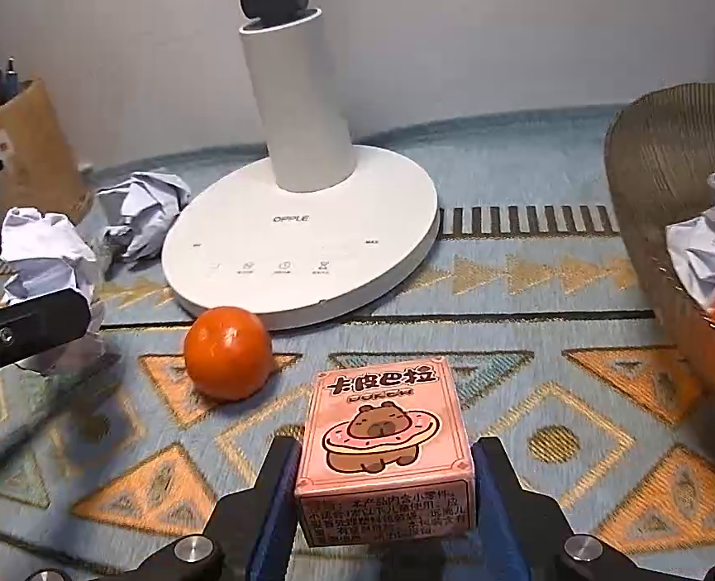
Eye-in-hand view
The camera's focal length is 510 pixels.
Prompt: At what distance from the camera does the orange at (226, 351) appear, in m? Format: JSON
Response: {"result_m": 0.198}

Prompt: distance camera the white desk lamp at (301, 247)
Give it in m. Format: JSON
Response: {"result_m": 0.259}

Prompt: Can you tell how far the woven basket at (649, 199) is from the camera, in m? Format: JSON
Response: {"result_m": 0.208}

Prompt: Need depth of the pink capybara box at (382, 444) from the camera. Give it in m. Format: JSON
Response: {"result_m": 0.112}

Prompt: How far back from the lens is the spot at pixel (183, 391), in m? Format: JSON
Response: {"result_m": 0.223}

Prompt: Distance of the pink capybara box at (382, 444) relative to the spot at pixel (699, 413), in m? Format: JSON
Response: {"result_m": 0.142}

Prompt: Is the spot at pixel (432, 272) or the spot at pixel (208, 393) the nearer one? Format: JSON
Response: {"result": "spot at pixel (208, 393)"}

